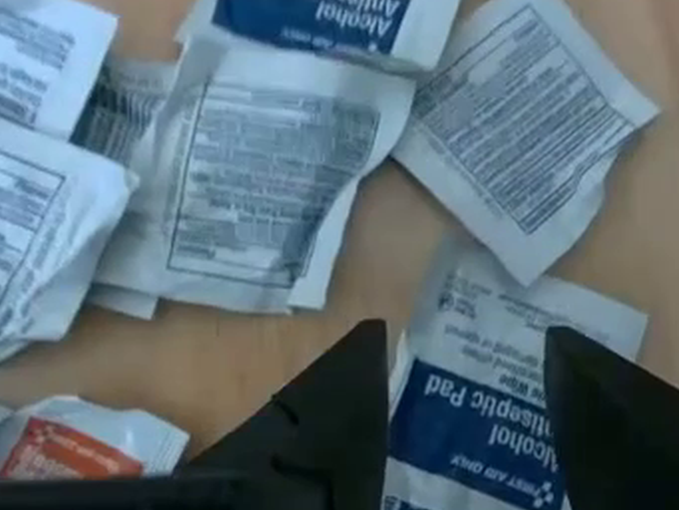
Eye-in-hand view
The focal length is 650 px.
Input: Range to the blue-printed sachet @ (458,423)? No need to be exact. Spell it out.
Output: Twelve centimetres.
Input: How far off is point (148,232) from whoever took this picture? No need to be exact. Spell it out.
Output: Twelve centimetres.
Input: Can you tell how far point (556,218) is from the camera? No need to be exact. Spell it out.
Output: Thirteen centimetres.
